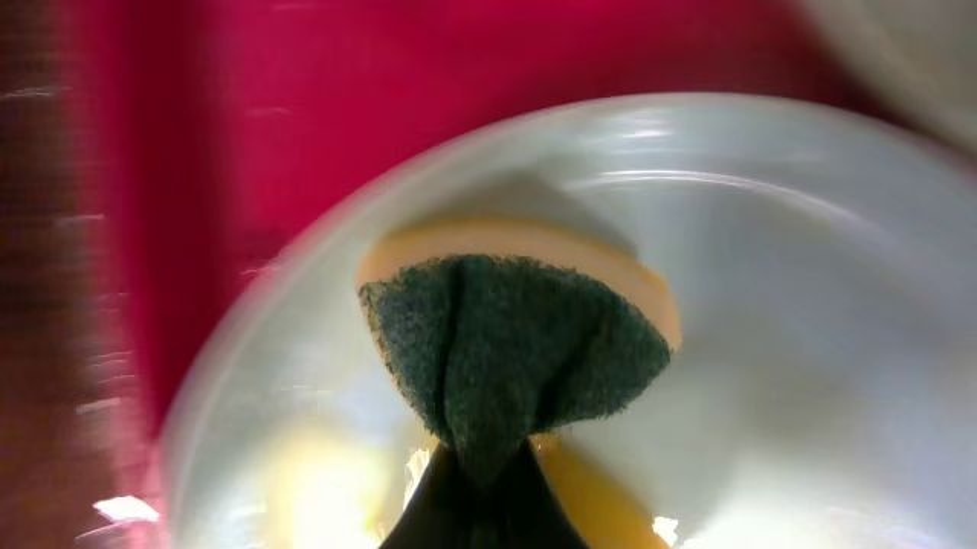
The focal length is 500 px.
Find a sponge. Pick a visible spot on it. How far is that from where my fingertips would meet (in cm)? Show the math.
Where the fingertips would meet: at (484, 450), depth ≈ 9.5 cm
Sponge: at (524, 321), depth ≈ 9.3 cm
Forward = object depth − fingertip depth = 9.3 − 9.5 = -0.2 cm
Right of the fingertips ≈ 0.7 cm
Down from the fingertips ≈ -2.5 cm
Distance = √(forward² + right² + down²) = √((-0.2)² + 0.7² + (-2.5)²) = 2.6 cm
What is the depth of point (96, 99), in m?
0.099
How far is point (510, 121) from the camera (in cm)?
9.9
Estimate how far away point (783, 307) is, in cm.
9.9
